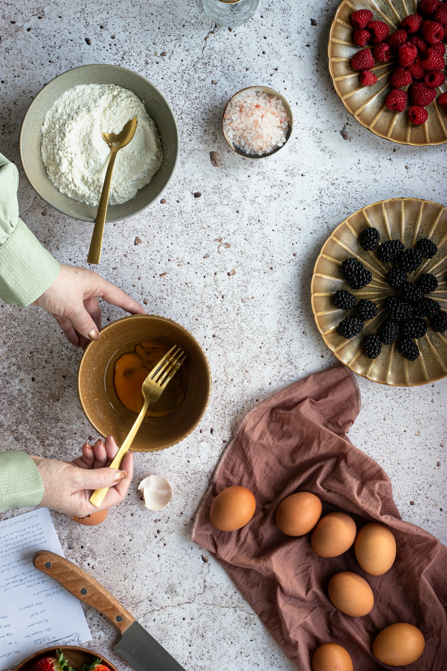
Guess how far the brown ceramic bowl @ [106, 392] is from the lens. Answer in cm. Approximately 75.1 centimetres.
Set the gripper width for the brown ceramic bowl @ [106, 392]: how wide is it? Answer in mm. Approximately 145 millimetres.
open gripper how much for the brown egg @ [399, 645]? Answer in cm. Approximately 4.5 centimetres.
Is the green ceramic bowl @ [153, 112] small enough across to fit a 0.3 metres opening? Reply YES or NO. YES.
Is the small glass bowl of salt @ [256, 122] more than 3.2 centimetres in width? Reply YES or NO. YES.
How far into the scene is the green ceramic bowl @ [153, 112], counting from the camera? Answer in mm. Approximately 730 millimetres.
